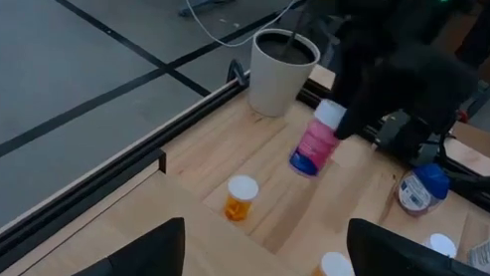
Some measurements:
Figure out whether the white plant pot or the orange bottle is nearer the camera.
That's the orange bottle.

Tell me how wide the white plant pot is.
Approximately 4.7 in.

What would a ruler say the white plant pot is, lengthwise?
I'd guess 6.8 in.

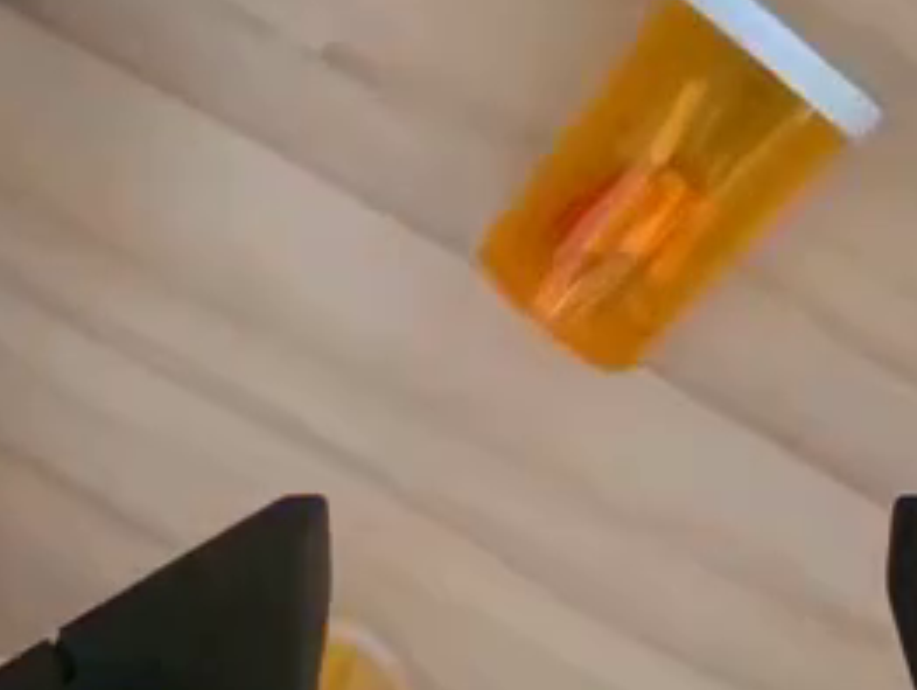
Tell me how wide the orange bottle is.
Approximately 1.7 in.

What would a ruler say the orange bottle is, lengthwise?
I'd guess 2.9 in.

